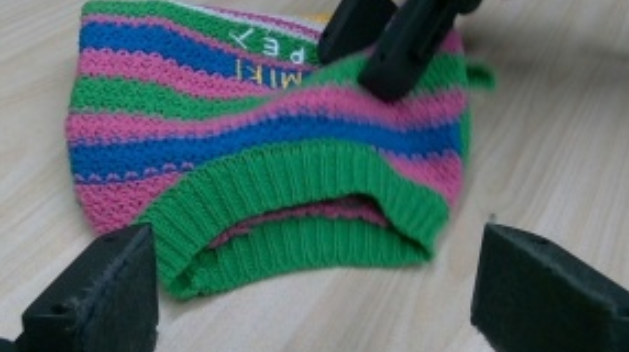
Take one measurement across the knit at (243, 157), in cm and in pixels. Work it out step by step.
Physical size: about 15.3 cm
Edge pixels: (69, 137), (460, 182)
Apparent size = sqrt((460 - 69)^2 + (182 - 137)^2) = 394 px
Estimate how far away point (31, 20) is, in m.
0.243
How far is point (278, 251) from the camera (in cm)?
17.1
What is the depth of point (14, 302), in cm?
15.2
